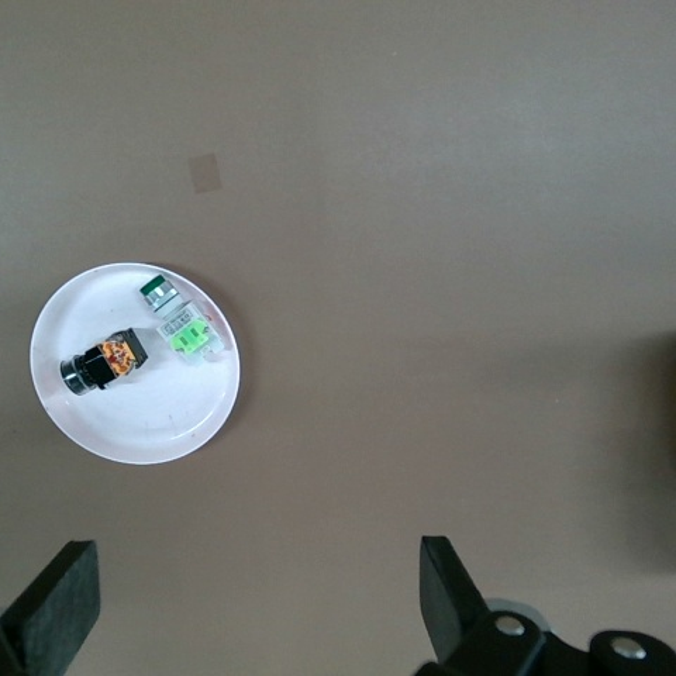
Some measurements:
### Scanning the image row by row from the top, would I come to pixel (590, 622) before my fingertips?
no

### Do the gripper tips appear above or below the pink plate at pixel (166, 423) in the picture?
below

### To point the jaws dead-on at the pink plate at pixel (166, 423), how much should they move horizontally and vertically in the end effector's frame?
left: 11.2 cm, then down: 4.2 cm

